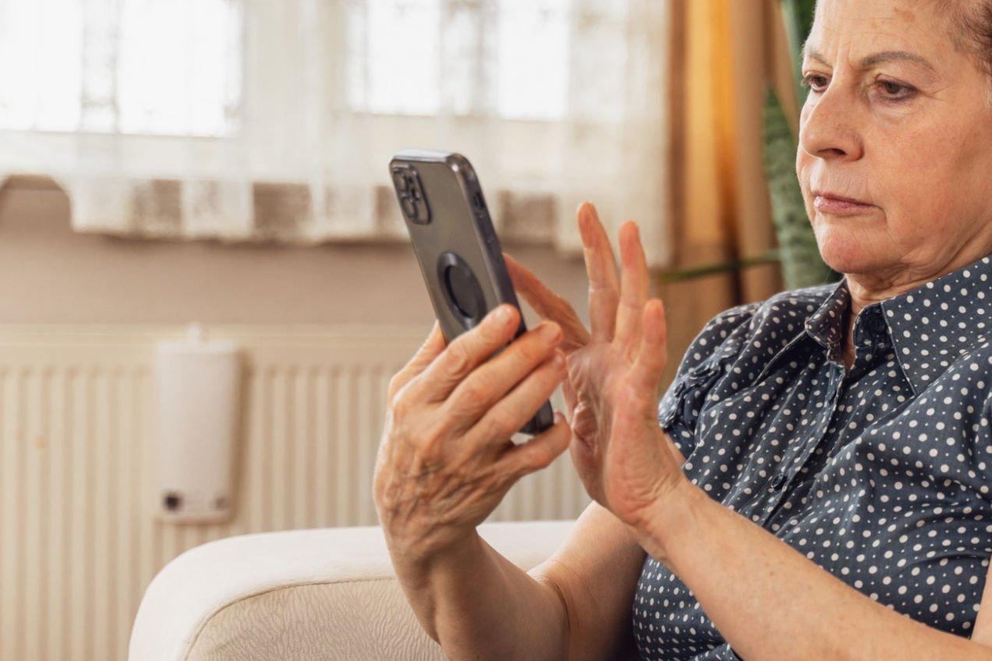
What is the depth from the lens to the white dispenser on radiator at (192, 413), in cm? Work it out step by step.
Edges: (197, 328), (197, 524)
Actual size across the view: about 28.5 cm
Size in pixels = 524 - 328 = 196 px
Focal length: about 1390 px
Distance from the camera = focal length * actual size / size in pixels = 1390 * 28.5 / 196 = 202.1 cm
